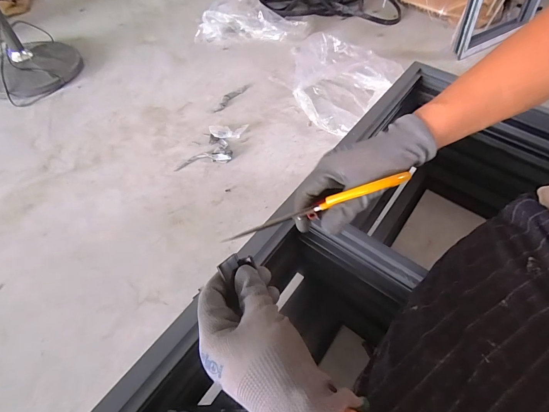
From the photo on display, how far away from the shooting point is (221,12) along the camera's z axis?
5.468 ft

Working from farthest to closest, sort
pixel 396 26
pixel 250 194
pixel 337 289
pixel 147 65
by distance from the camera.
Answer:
pixel 396 26 > pixel 147 65 > pixel 250 194 > pixel 337 289

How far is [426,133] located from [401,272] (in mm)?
237

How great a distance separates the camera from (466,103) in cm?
29.6

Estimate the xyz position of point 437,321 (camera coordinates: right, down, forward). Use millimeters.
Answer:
(142, 100, 266)

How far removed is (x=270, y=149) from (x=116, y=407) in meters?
0.971

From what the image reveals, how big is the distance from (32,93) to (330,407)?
5.504ft

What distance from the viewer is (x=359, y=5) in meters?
2.019

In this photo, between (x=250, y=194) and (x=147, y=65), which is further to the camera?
(x=147, y=65)

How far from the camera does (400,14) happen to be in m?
2.004

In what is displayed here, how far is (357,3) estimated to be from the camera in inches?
79.62

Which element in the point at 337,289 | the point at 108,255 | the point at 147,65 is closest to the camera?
the point at 337,289

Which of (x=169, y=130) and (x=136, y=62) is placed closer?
(x=169, y=130)

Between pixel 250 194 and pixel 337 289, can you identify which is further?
pixel 250 194

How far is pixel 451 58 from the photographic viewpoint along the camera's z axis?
1.683m

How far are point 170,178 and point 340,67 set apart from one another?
35.21 inches

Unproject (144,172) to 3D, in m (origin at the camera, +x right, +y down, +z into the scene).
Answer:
(-0.457, -0.117, 1.070)

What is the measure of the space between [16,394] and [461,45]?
2.273 meters

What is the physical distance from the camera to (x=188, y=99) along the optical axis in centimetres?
135.9

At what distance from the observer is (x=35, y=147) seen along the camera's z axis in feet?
3.847

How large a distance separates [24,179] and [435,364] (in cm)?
130.5

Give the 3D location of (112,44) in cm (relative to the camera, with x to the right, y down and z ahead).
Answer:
(-88.1, -87.7, 165.6)

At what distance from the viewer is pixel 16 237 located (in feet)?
2.912
